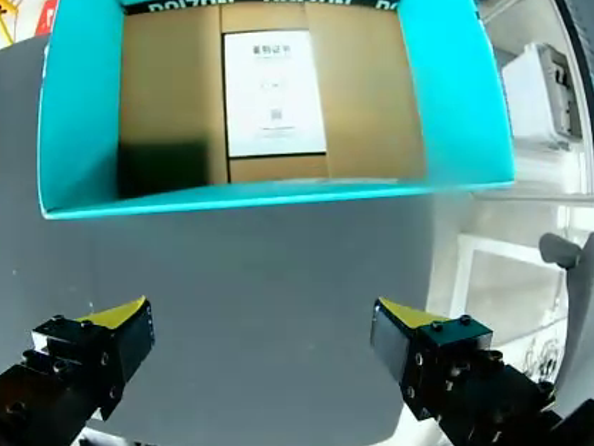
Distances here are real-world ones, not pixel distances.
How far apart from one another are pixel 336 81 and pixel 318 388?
408 mm

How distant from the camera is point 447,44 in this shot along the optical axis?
25.5cm

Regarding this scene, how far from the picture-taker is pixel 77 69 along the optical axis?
0.682 ft

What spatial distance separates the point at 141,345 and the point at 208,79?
32.2 cm

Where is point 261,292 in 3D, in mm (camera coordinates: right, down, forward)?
(-42, 85, 356)

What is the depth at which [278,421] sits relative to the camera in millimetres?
379

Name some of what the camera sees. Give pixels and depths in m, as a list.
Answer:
- white label [269,89]: 0.335 m
- teal box [237,201]: 0.193 m

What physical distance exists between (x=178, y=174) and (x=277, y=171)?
0.115 metres

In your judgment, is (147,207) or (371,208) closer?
(147,207)

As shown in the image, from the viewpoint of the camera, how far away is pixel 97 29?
0.229 metres

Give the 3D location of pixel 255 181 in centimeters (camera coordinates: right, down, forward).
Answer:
(-4.7, -4.7, 34.0)

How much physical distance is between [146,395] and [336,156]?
42.9 cm

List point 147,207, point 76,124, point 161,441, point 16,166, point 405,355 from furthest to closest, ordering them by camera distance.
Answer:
point 161,441 > point 16,166 > point 76,124 > point 147,207 > point 405,355

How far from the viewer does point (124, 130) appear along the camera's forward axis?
1.032 ft

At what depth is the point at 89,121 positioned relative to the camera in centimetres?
24.2

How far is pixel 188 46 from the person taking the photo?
317mm

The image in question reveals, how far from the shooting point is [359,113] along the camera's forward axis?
34.7 centimetres

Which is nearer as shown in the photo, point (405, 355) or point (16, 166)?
point (405, 355)
